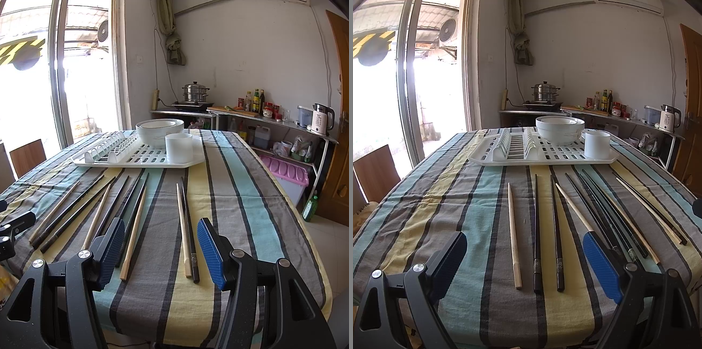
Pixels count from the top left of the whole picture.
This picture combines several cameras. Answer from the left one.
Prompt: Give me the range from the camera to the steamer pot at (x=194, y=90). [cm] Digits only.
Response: 151

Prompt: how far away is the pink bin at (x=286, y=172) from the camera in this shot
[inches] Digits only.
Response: 47

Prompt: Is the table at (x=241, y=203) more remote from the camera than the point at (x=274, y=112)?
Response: no

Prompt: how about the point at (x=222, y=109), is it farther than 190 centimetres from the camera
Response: no

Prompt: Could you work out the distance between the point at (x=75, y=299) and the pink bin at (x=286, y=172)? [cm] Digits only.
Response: 154

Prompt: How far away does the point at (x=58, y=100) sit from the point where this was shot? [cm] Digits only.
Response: 100

